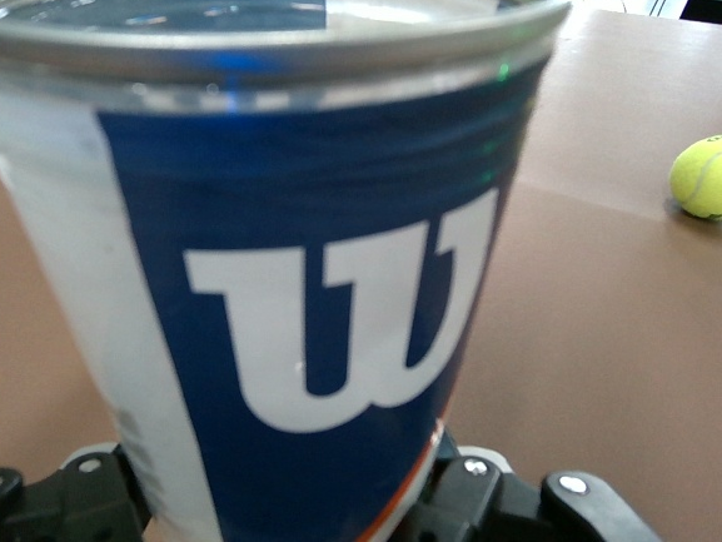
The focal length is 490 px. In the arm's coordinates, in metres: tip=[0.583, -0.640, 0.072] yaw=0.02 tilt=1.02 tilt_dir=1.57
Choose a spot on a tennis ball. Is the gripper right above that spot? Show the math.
Tennis ball: pixel (701, 177)
Spot straight below the gripper: (299, 524)
Gap right in the picture ≈ 0.299 m
Gap up in the picture ≈ 0.225 m
Picture right, in the arm's axes = (cos(yaw), sin(yaw)) = (cos(0.02), sin(0.02)) = (1.000, 0.020)
Picture up, in the arm's axes = (-sin(yaw), cos(yaw)) = (-0.020, 1.000)
Move = gap right × picture right + gap up × picture up = 0.299 × (1.000, 0.020) + 0.225 × (-0.020, 1.000) = (0.294, 0.231) m
Goal = tip + move = (0.583, -0.640) + (0.294, 0.231) = (0.877, -0.409) m
Distance to move = √(0.294² + 0.231²) = 0.374 m
Lined up (within 0.02 m)? 0.374 ≥ 0.02, so no
